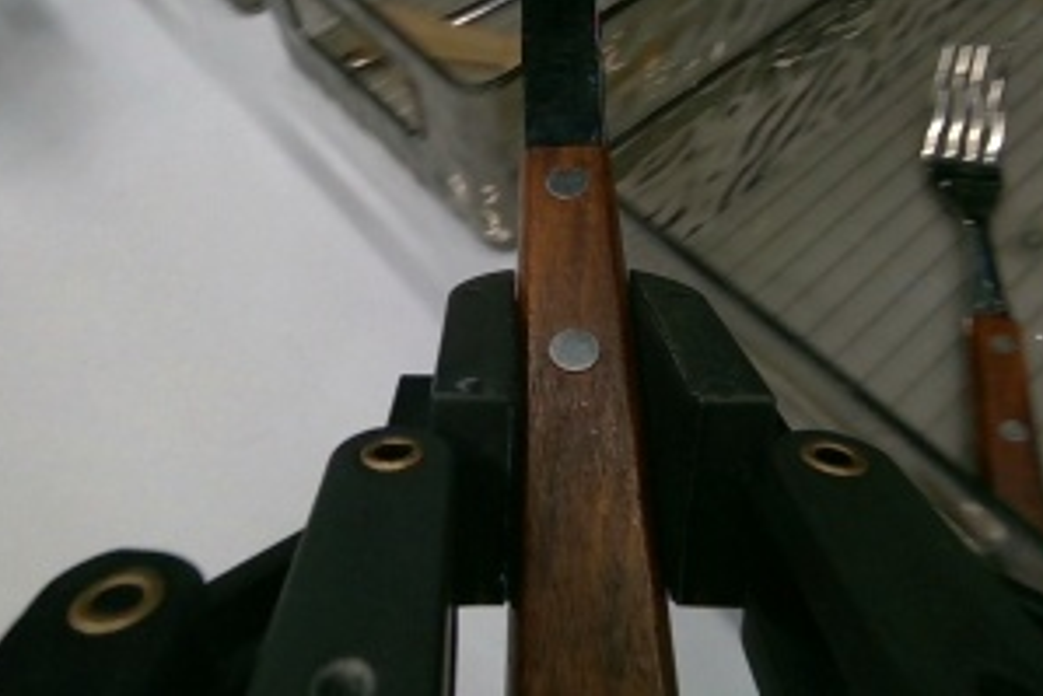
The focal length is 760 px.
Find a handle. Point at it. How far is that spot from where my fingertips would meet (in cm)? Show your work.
Where the fingertips would meet: pixel (552, 334), depth ≈ 11.2 cm
Handle: pixel (1009, 470), depth ≈ 19.2 cm
Ahead = object depth − fingertip depth = 19.2 − 11.2 = 8.0 cm
Right of the fingertips ≈ 12.3 cm
Down from the fingertips ≈ 4.1 cm
Distance = √(ahead² + right² + down²) = √(8.0² + 12.3² + 4.1²) = 15.2 cm
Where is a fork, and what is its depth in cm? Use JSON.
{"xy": [964, 131], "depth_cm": 26.6}
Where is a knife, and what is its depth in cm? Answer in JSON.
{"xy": [589, 638], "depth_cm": 6.3}
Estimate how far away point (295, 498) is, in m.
0.22
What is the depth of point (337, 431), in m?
0.23
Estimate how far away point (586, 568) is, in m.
0.07
